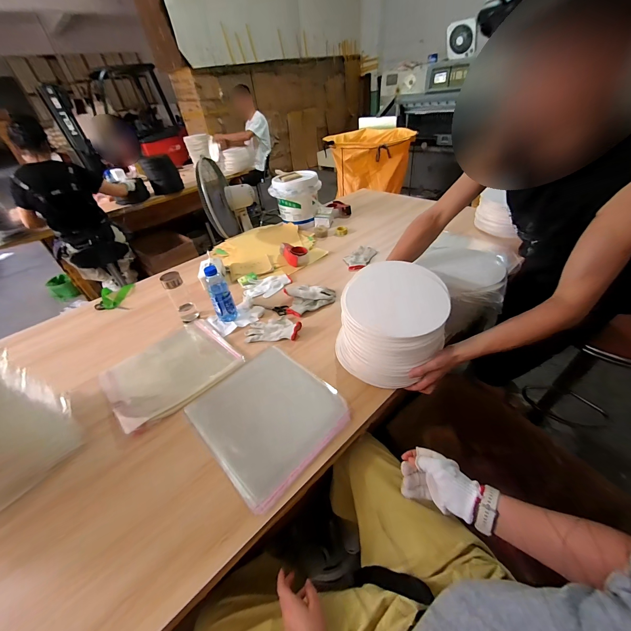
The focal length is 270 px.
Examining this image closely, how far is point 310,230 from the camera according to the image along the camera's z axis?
1444 mm

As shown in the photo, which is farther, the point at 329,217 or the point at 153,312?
the point at 329,217

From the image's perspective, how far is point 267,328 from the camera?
89.6 centimetres

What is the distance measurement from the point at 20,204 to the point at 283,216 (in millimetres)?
1478

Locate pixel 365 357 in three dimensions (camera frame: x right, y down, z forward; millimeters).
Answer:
(119, 99, 649)

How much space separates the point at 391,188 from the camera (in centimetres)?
237.1

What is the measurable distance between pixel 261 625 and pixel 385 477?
352 mm

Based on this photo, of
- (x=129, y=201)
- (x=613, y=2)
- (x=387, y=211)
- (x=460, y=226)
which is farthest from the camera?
(x=129, y=201)

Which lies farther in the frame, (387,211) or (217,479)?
(387,211)

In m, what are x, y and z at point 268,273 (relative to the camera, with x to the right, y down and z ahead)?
(-0.199, -0.179, 1.162)

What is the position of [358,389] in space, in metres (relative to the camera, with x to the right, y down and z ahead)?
(0.110, 0.190, 0.705)

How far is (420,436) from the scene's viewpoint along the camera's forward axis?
1.316 meters

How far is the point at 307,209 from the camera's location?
1457mm

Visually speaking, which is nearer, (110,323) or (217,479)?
(217,479)

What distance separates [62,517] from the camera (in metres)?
0.553

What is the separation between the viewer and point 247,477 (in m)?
0.570

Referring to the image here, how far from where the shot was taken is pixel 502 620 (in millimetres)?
245

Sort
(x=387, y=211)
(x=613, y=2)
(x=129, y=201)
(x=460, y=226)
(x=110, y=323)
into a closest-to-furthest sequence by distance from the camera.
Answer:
(x=613, y=2), (x=110, y=323), (x=460, y=226), (x=387, y=211), (x=129, y=201)

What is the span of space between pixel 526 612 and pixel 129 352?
1106mm

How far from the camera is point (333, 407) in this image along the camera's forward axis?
0.674 meters

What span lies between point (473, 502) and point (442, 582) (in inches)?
5.47

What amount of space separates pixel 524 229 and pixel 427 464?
654 mm

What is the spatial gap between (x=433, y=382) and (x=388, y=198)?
1397 mm
